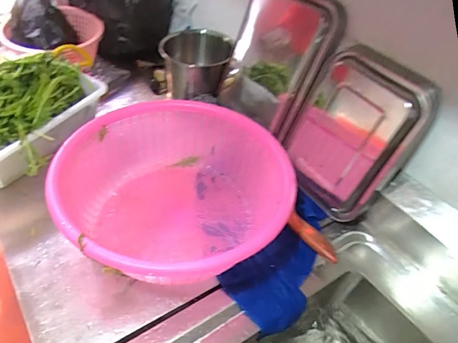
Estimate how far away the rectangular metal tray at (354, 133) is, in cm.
65.9
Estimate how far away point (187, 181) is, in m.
0.555
